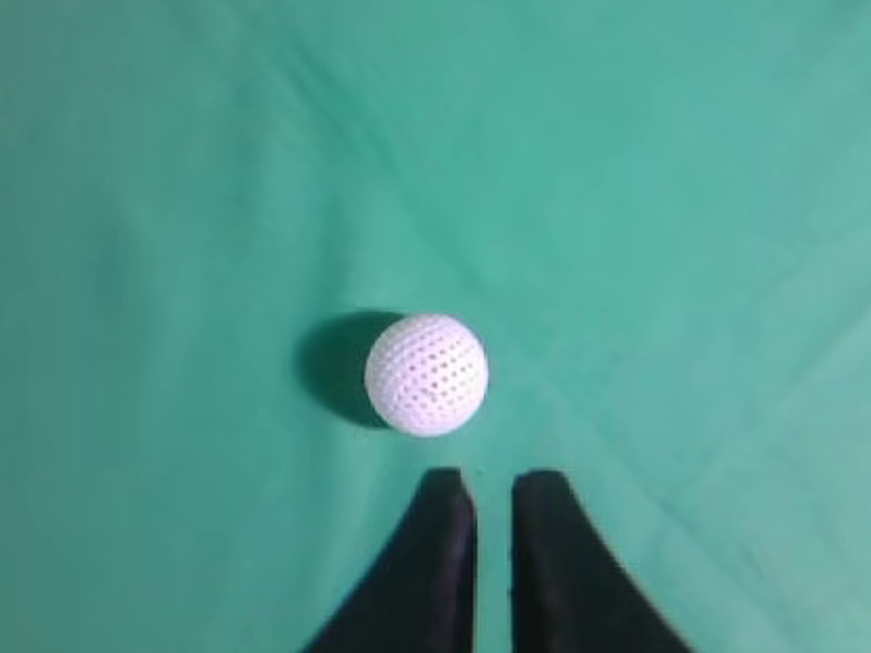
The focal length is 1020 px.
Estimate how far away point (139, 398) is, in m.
0.367
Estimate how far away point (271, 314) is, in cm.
37.7
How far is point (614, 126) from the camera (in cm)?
40.2
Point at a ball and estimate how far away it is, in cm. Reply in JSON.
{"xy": [428, 371], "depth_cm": 34.1}
